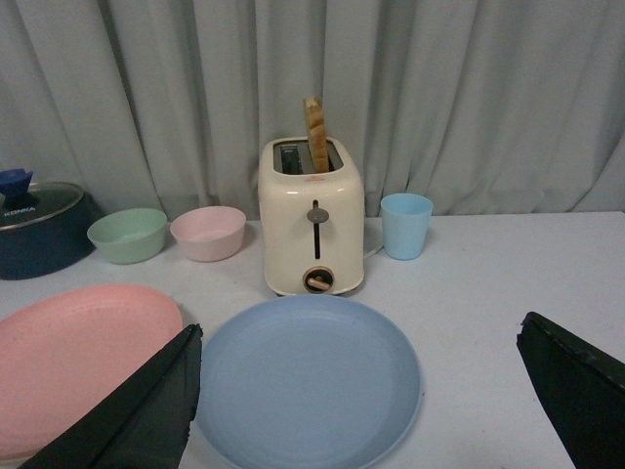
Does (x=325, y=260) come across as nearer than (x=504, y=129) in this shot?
Yes

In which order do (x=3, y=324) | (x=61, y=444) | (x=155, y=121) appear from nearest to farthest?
(x=61, y=444)
(x=3, y=324)
(x=155, y=121)

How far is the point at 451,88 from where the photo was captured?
564mm

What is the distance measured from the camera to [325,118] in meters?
0.579

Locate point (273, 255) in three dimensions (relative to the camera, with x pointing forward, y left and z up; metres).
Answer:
(0.483, 0.048, -0.020)

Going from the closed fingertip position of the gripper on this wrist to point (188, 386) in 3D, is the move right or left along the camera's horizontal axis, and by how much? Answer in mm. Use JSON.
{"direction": "left", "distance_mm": 37}

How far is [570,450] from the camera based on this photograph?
0.084m

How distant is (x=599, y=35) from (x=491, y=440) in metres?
0.557

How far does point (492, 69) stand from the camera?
1.856ft

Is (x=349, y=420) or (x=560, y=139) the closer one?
(x=349, y=420)

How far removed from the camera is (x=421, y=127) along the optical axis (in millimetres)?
602

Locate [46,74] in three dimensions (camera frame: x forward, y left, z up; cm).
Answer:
(54.5, 37.7, 23.3)

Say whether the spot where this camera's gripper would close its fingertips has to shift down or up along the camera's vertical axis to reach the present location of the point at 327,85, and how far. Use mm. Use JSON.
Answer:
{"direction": "up", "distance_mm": 242}

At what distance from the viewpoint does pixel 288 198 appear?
17.41 inches

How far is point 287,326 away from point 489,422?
235 millimetres

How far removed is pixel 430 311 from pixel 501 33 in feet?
1.308

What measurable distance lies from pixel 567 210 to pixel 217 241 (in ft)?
2.048

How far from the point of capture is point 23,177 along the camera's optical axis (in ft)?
1.897

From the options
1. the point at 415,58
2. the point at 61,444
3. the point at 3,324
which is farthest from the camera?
the point at 415,58

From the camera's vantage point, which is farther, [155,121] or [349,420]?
[155,121]

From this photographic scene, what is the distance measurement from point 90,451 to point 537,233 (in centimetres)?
72.8

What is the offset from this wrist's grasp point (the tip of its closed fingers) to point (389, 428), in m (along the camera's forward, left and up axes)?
(0.248, -0.061, -0.148)

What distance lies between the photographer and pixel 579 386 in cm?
7.9

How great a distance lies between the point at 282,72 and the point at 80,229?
1.299ft

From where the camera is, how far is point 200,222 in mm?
662

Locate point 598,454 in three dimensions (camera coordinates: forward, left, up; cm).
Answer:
(7.7, -5.7, -4.3)

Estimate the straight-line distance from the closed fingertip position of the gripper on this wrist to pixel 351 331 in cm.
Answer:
37.1
